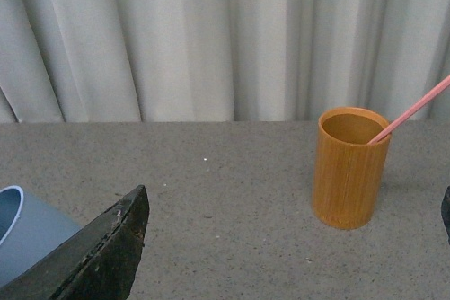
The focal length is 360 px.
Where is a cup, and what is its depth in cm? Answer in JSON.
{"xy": [349, 166], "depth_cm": 38.6}
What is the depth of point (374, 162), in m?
0.386
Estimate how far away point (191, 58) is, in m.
0.580
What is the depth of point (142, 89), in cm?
64.3
